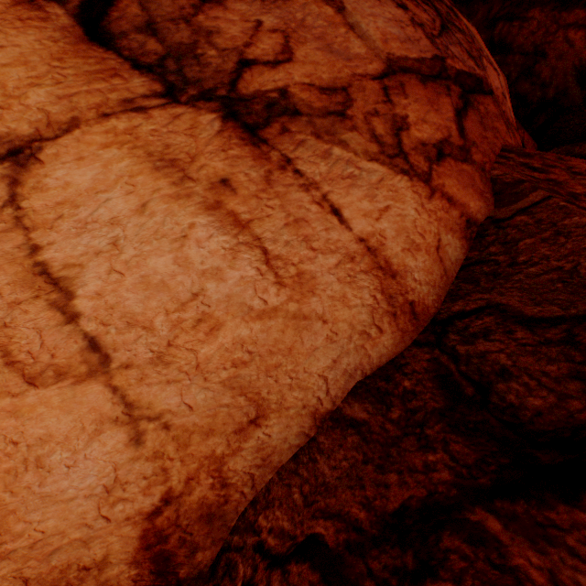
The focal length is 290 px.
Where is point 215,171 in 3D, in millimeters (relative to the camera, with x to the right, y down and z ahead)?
(-582, -913, 2205)

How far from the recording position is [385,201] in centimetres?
243

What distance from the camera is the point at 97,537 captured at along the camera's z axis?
2.04 m

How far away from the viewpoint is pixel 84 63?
2221mm

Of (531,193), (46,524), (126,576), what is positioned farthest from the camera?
(531,193)

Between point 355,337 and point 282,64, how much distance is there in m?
2.47

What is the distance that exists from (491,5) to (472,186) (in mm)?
10305

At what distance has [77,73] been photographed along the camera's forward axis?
2.19 metres

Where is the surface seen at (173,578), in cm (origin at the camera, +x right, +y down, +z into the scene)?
(-90, 215, 221)

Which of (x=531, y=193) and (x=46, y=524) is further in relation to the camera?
(x=531, y=193)

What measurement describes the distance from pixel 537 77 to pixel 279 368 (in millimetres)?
12758

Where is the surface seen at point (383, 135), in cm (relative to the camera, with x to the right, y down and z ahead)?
(80, -141, 261)

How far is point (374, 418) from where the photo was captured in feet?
6.79

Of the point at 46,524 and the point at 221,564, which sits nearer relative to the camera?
the point at 46,524

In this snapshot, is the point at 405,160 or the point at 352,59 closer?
the point at 405,160

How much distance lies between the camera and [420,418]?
1897 millimetres

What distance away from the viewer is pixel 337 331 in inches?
88.4

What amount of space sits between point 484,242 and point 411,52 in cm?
221

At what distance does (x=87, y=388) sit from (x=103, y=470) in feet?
1.92

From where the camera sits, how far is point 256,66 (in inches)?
99.7

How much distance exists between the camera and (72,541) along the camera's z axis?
6.55 ft

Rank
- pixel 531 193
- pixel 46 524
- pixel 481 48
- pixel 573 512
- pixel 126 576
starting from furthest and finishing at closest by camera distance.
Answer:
pixel 481 48, pixel 531 193, pixel 126 576, pixel 46 524, pixel 573 512

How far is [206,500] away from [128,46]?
359cm
